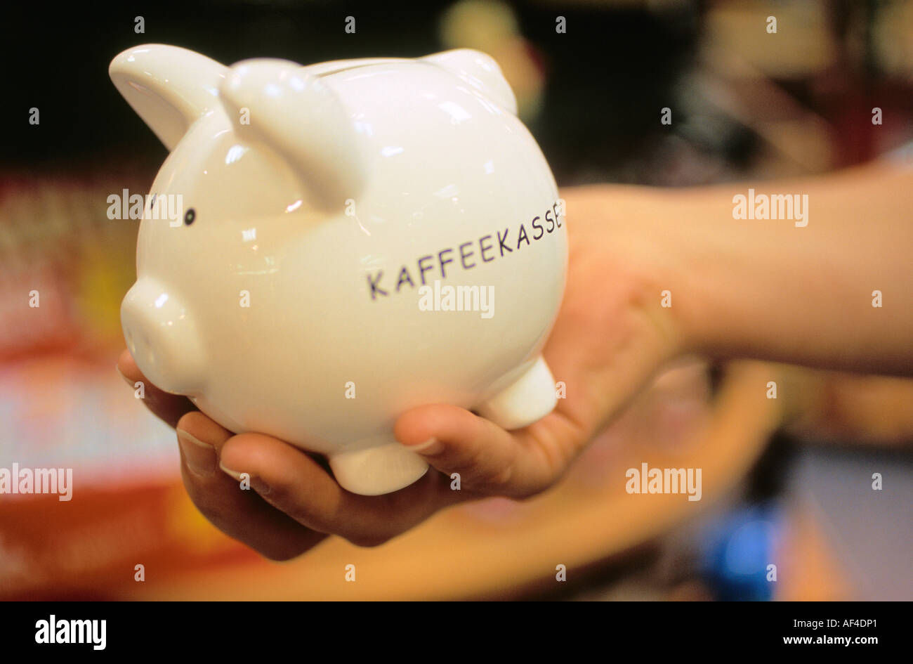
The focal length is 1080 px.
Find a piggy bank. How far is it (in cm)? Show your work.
Position in the image: (343, 249)
Opposite edges: (109, 70), (551, 377)
Size in pixels = sqrt((551 - 109)^2 + (377 - 70)^2) = 538 px
Physical size: about 16.5 cm
Depth = focal length * physical size / size in pixels = 1080 * 16.5 / 538 = 33.1 cm
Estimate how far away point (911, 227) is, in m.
0.469
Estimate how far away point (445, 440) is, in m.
0.342
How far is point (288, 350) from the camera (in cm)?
32.7
